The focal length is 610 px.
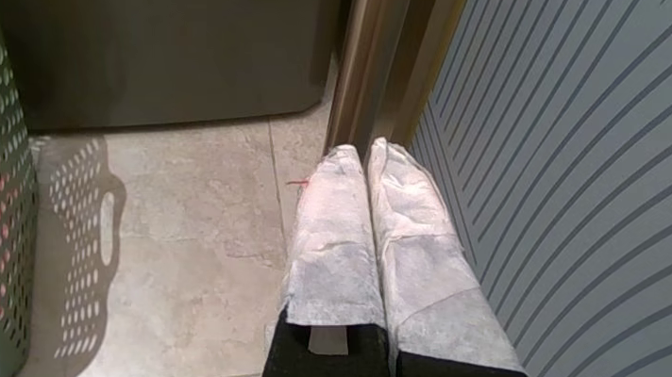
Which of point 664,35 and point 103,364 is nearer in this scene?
point 664,35

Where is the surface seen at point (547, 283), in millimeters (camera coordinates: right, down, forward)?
(107, 48, 313)

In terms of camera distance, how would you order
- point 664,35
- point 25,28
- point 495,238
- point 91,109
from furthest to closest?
point 91,109
point 25,28
point 495,238
point 664,35

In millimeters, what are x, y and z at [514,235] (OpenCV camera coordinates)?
(96, 26, 335)

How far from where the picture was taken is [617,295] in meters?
0.27

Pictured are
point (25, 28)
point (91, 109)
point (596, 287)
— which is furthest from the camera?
point (91, 109)

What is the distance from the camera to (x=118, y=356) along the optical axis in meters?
0.70

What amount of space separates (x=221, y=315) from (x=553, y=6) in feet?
1.92

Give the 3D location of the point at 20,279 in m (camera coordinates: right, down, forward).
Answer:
(-0.346, 0.100, 0.650)

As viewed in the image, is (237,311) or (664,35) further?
(237,311)

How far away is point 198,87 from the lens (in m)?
0.83

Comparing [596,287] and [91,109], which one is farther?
[91,109]

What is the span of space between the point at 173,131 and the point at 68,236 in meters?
0.22

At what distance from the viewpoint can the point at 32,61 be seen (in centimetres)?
73.2

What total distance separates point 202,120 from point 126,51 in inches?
6.44

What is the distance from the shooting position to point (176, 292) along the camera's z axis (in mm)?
764

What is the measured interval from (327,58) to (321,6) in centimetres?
10.8

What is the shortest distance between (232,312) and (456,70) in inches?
19.42

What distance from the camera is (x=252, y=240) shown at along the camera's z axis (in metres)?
0.82

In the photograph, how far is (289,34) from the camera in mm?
792

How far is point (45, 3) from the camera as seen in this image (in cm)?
66.7

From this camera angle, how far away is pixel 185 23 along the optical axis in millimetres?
734

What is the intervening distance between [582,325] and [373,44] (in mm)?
166
